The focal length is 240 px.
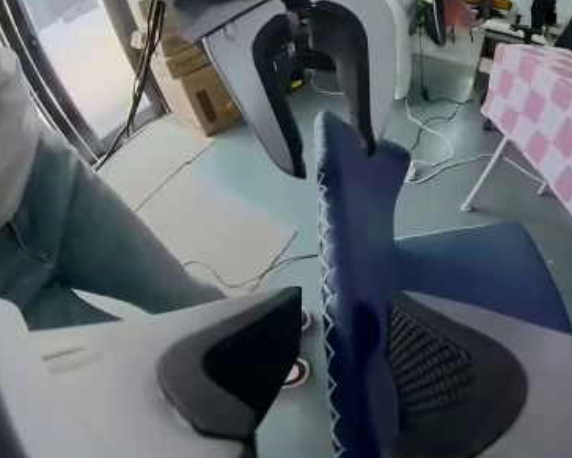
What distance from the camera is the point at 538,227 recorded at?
0.730 m

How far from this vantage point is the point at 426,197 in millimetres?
1007

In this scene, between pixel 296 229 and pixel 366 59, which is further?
pixel 296 229

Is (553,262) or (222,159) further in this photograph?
(222,159)

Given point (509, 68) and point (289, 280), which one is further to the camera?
point (289, 280)

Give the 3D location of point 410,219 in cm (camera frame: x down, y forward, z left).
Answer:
(-2.7, 97.8, -56.0)

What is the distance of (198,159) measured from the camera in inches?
61.67

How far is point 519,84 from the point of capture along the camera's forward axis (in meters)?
0.357

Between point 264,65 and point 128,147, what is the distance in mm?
2406

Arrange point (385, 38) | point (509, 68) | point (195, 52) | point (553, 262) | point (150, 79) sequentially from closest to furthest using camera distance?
point (385, 38)
point (509, 68)
point (553, 262)
point (195, 52)
point (150, 79)

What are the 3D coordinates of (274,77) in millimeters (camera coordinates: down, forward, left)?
(-82, 115, 10)

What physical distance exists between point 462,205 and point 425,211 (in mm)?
195

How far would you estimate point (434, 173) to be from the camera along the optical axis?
42.00 inches

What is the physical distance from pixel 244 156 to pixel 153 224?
67.3 centimetres

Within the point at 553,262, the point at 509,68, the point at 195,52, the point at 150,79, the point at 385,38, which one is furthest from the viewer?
the point at 150,79

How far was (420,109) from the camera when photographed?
1.403 m

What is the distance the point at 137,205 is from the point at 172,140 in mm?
646

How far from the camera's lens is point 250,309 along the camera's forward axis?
0.085m

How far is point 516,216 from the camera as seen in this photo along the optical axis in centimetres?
79.7

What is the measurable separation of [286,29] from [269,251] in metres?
0.995

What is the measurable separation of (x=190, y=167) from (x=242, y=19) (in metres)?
1.592

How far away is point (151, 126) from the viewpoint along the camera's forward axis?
2.056 meters

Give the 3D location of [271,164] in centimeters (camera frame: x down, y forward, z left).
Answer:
(-37.7, 138.3, 9.6)
